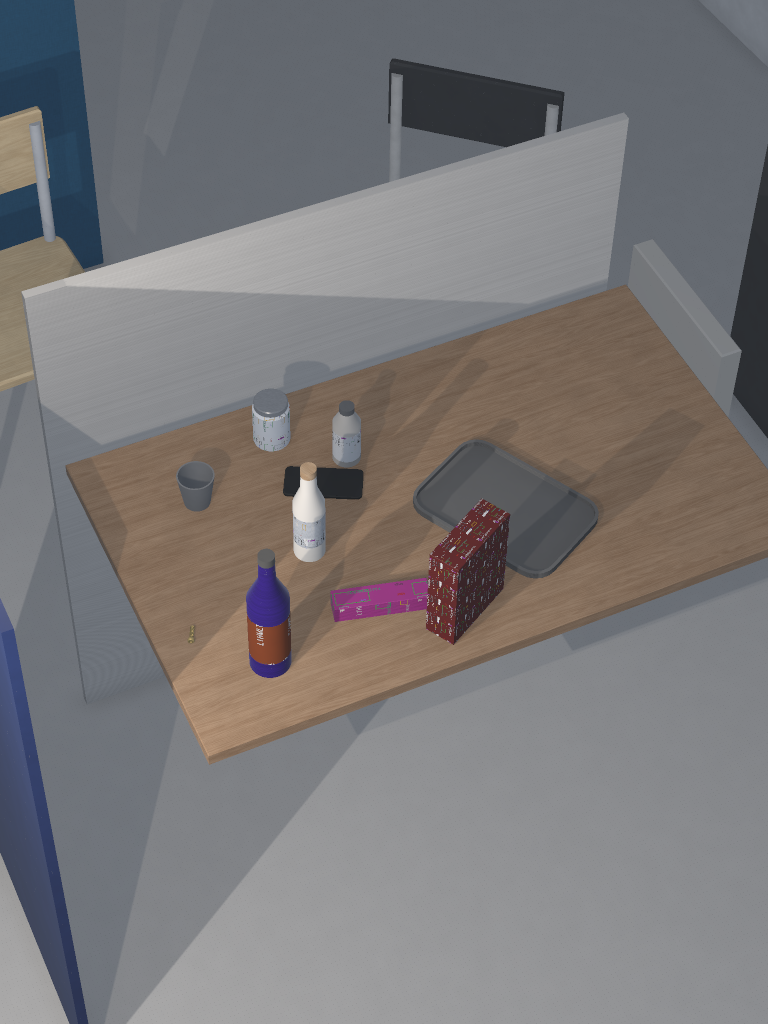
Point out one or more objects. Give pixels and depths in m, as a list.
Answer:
- bottle [346,435]: 4.137 m
- cup [196,484]: 4.145 m

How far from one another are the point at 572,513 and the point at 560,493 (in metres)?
0.054

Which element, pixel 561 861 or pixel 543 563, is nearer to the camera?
pixel 543 563

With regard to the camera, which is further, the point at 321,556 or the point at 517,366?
the point at 517,366

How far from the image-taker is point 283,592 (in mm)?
3741

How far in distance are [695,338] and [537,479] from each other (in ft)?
2.822

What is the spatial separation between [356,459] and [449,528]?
245 millimetres

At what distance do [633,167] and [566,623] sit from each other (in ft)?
8.300

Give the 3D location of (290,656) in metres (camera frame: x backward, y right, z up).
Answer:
(-3.878, -0.167, -0.259)

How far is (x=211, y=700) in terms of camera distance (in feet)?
12.614

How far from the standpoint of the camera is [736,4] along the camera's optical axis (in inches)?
256.11

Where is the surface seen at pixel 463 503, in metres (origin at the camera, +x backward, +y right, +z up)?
(-4.148, 0.152, 0.016)

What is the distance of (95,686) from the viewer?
16.087 feet

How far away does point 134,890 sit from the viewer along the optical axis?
4628 mm

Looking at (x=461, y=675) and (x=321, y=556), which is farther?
(x=461, y=675)

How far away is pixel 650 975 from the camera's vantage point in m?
4.516

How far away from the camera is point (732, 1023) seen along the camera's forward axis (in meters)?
4.449

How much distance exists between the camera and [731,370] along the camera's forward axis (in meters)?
4.839
